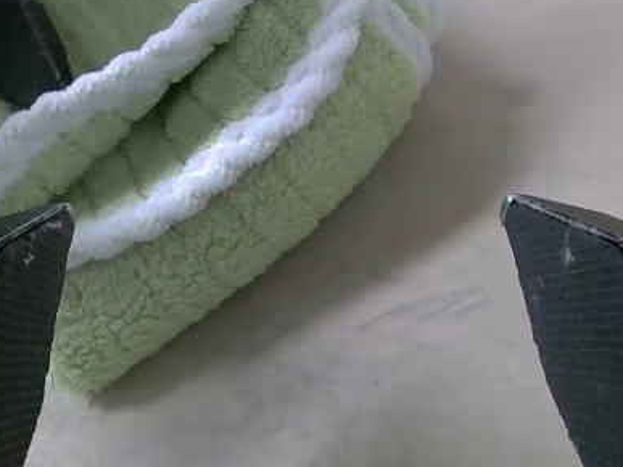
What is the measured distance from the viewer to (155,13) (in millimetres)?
149

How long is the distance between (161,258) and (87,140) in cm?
3.1

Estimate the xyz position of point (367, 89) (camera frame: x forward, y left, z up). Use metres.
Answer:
(0.137, -0.012, 0.031)

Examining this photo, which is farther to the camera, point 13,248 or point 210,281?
point 210,281

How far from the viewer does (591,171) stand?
13.8cm

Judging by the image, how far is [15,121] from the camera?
130 mm

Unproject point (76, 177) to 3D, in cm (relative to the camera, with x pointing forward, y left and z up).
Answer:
(14.0, 5.4, 1.3)

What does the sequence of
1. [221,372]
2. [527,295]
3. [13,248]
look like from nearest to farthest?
[13,248] → [527,295] → [221,372]

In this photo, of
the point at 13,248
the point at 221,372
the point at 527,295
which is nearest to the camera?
the point at 13,248

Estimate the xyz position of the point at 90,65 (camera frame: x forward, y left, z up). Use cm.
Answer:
(14.8, 5.4, 4.1)

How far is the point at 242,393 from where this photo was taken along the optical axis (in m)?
0.129

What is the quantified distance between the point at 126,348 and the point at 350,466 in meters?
0.053

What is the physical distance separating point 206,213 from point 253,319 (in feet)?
0.082

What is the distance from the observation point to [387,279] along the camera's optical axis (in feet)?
0.440

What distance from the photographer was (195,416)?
0.426 ft

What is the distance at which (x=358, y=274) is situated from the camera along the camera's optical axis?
13.6cm

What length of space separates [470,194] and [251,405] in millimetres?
64

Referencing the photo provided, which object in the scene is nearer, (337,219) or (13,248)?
(13,248)

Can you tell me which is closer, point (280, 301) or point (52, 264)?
point (52, 264)

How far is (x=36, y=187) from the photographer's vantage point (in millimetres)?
136

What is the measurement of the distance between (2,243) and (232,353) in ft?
0.228

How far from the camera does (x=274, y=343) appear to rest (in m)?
0.133

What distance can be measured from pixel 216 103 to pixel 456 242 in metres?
0.059
